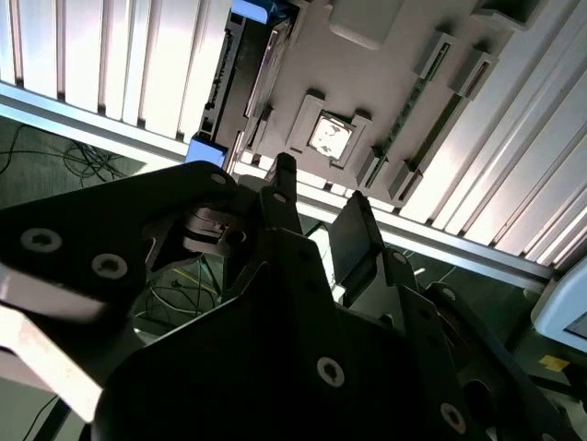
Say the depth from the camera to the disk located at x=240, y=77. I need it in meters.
Approx. 0.182 m
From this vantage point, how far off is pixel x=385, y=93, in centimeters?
Approx. 32.4 cm
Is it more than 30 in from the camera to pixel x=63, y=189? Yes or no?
Yes
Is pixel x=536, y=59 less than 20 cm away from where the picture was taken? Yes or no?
No
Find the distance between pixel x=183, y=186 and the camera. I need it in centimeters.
Approx. 10.0 cm
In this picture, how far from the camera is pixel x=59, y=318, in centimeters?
Approx. 6.5 cm
